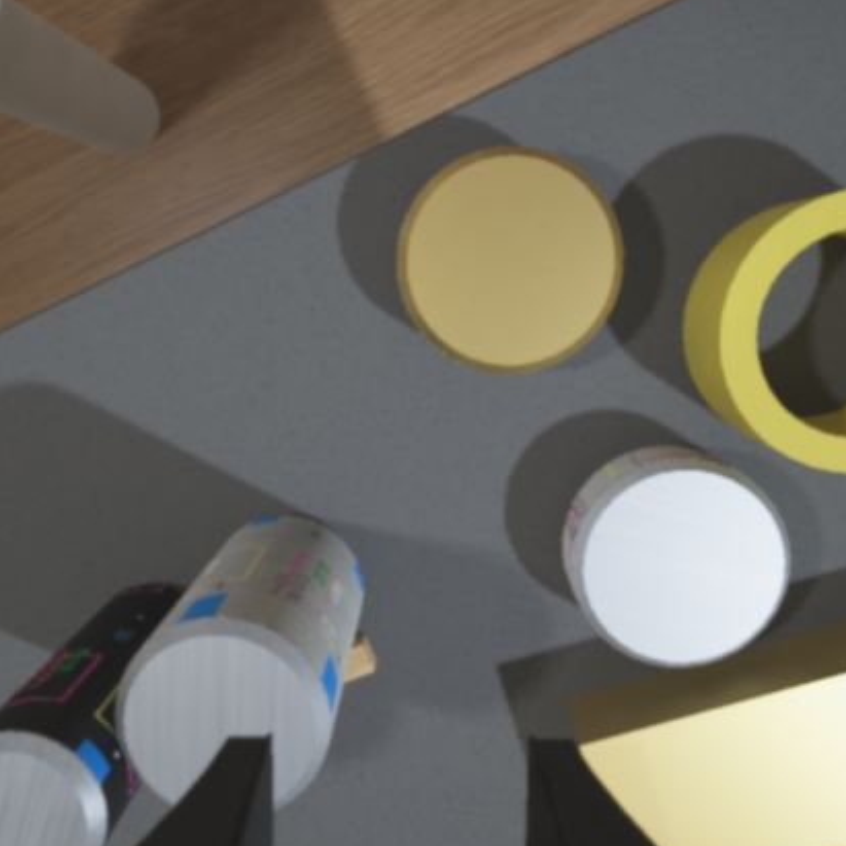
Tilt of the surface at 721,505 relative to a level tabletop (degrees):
0°
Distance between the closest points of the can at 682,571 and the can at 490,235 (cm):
5.1 centimetres
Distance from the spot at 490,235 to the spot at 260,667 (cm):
17.2 centimetres
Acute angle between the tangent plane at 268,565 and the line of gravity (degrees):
0°
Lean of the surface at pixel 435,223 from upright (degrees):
90°
